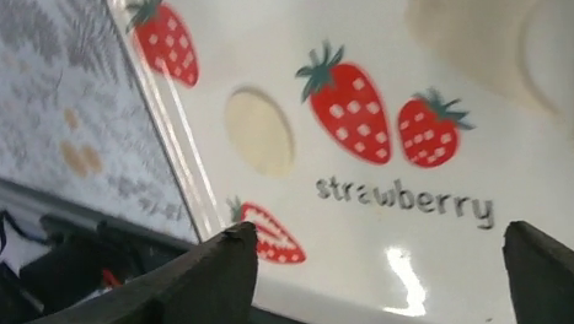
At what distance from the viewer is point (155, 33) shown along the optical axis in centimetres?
34.3

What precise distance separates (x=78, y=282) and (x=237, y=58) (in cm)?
37.6

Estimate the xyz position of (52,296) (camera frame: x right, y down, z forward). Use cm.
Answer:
(-22.3, 13.1, 56.2)

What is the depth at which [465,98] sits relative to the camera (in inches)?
8.45

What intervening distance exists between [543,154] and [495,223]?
4.6 centimetres

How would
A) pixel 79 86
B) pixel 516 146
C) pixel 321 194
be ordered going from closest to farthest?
1. pixel 516 146
2. pixel 321 194
3. pixel 79 86

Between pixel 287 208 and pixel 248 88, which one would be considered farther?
pixel 287 208

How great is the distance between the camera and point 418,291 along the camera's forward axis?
28.9cm

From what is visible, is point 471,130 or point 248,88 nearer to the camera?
point 471,130

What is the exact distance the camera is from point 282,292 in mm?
383

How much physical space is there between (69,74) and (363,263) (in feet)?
0.968

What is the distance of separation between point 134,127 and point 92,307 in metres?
0.353

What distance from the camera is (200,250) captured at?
121mm

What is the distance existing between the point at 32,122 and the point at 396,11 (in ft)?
1.497

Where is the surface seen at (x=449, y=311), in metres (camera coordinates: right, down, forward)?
(0.089, 0.082, 0.280)

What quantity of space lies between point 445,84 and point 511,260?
0.104m

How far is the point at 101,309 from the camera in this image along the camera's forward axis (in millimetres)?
91

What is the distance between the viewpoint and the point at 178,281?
0.101 meters

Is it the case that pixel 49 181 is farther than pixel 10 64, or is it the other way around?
pixel 49 181

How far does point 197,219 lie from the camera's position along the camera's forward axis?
0.416m

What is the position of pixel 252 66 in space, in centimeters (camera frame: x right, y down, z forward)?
(-1.7, -5.2, 30.0)

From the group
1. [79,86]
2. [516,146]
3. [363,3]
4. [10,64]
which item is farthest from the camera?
[10,64]

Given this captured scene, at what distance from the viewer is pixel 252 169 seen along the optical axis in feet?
1.128
